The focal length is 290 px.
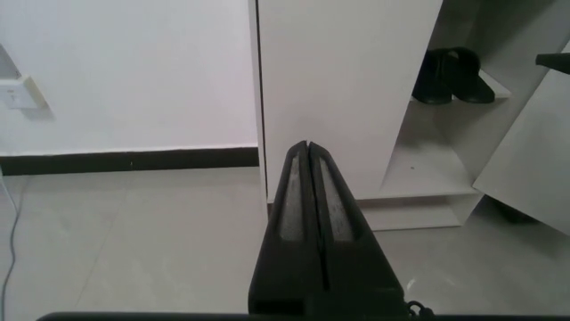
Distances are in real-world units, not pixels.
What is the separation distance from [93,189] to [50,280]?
0.222 metres

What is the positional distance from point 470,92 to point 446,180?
0.189 m

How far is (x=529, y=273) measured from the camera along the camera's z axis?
586mm

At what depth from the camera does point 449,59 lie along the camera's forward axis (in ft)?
1.698

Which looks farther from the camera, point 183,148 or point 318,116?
point 183,148

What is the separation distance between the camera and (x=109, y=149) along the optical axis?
714 mm

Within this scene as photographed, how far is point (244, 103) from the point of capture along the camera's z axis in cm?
66.1

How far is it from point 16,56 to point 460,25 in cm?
87.7

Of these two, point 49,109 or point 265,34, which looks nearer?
point 265,34

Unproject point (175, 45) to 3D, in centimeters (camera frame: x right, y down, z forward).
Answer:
(-20.8, -23.4, 56.8)

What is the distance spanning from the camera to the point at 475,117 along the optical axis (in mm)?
557

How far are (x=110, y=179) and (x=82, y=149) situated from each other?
98mm

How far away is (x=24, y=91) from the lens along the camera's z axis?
588mm

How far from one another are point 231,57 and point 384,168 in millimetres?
370

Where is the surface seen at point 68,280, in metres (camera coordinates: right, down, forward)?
(-0.421, 0.229, 0.566)

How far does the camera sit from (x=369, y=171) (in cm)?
51.1

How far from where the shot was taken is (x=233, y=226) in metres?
0.649

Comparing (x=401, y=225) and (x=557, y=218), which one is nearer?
(x=557, y=218)

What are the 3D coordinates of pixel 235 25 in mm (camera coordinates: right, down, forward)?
(-88, -264, 550)

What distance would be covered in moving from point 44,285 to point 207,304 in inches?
12.74

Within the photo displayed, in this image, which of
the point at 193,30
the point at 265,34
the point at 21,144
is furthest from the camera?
the point at 21,144

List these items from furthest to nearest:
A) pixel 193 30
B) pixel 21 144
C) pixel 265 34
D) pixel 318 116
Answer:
pixel 21 144 > pixel 193 30 > pixel 318 116 > pixel 265 34

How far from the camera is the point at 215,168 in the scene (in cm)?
75.5
